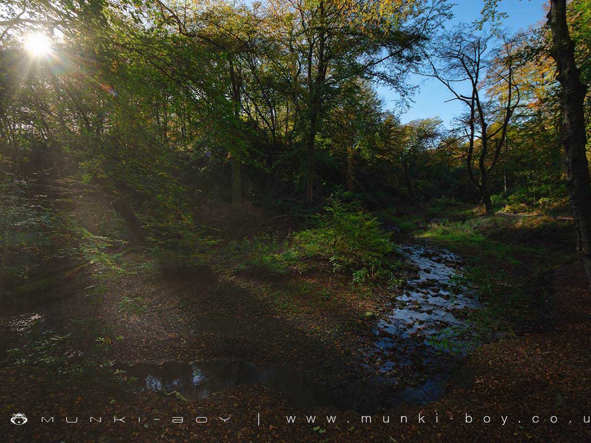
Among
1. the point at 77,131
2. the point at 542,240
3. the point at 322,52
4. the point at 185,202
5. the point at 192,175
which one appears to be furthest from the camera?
the point at 192,175

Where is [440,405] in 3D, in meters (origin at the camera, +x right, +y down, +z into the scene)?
(1.77, 2.23, 2.72)

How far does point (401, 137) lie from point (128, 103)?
911 inches

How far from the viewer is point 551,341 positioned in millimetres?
3477

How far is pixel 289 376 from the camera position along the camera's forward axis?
374 centimetres

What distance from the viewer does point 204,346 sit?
467 cm

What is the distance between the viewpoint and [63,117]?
796 centimetres

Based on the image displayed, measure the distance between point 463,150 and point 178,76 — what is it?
23.1 meters

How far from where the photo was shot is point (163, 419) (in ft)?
9.00

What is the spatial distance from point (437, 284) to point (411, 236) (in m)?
8.34

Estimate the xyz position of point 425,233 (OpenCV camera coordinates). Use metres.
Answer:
(8.63, 0.81, 14.87)

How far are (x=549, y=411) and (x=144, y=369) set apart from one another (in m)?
5.62

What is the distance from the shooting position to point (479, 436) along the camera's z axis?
2204 millimetres

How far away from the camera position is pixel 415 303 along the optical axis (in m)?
5.94

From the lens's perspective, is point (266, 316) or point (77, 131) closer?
point (266, 316)

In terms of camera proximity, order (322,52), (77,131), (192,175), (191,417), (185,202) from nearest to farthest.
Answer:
(191,417), (185,202), (77,131), (322,52), (192,175)

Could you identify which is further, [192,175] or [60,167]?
[192,175]

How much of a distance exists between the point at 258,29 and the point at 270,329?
14.1 meters

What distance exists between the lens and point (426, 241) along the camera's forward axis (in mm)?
13102

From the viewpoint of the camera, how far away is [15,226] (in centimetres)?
694

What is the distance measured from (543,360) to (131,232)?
11.6m

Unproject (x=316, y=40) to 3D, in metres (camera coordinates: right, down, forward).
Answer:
(1.16, -9.32, 11.95)

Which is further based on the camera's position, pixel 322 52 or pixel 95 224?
pixel 322 52
